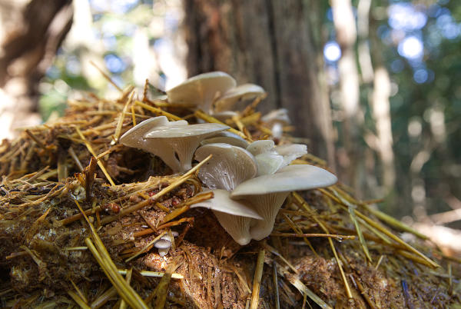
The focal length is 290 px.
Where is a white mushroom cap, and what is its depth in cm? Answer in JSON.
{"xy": [277, 192], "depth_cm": 16.1}
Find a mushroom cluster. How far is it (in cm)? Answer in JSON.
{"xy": [230, 159], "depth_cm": 18.8}
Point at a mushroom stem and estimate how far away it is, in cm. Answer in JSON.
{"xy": [266, 212], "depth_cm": 18.2}
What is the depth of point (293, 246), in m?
0.218
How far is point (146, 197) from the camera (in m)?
0.180
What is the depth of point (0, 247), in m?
0.155
